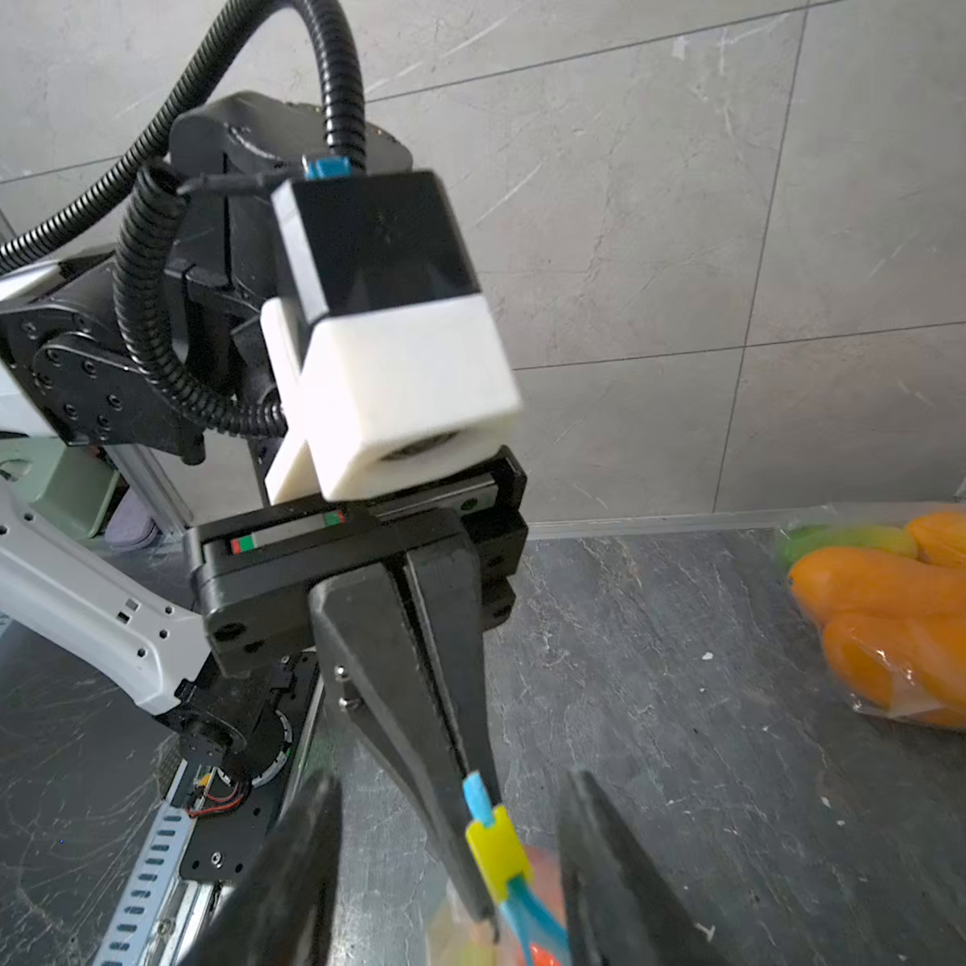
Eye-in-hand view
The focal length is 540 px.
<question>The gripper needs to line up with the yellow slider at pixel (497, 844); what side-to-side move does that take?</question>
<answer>0.8 cm to the right, more or less.</answer>
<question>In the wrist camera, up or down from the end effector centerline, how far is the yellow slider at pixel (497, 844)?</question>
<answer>Target offset 2.9 cm down.</answer>
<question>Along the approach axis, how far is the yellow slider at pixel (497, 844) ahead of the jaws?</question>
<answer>0.9 cm from the fingertips.</answer>
